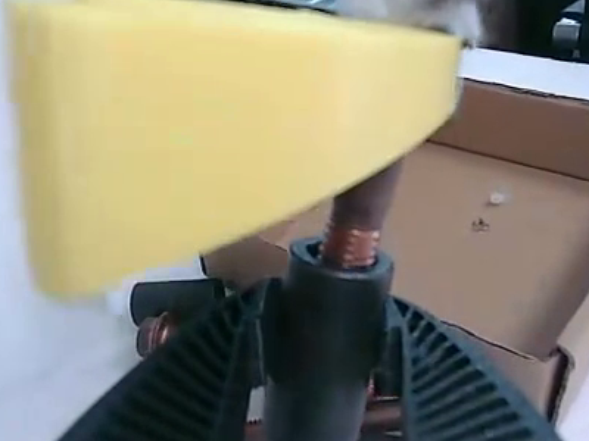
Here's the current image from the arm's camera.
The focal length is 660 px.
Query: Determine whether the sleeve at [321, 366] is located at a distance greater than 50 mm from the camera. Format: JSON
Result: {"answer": true}
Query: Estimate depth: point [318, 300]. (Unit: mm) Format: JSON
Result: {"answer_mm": 121}
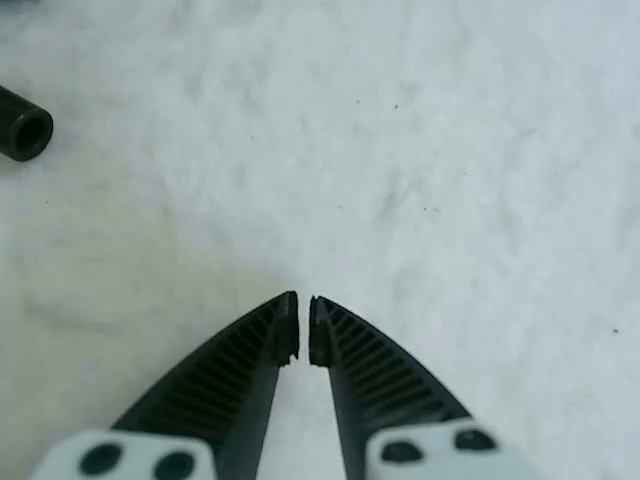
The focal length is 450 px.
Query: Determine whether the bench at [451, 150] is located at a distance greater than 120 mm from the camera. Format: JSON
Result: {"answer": true}
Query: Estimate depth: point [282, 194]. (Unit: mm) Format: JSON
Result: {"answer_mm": 172}
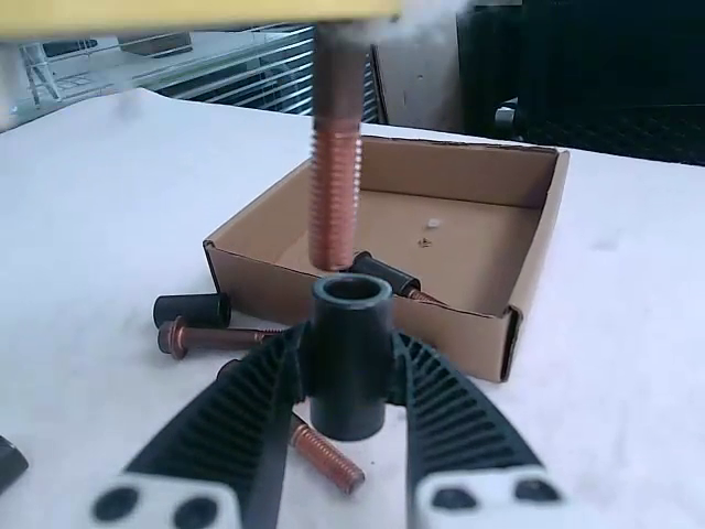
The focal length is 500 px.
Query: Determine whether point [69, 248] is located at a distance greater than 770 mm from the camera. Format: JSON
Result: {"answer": false}
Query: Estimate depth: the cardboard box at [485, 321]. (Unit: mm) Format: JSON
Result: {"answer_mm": 193}
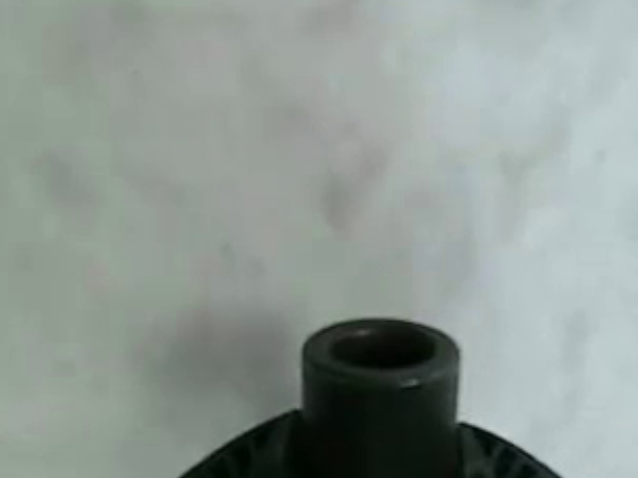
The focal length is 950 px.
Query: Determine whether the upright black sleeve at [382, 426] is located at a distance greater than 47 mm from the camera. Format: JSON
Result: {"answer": true}
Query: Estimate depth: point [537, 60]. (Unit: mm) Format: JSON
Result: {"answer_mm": 141}
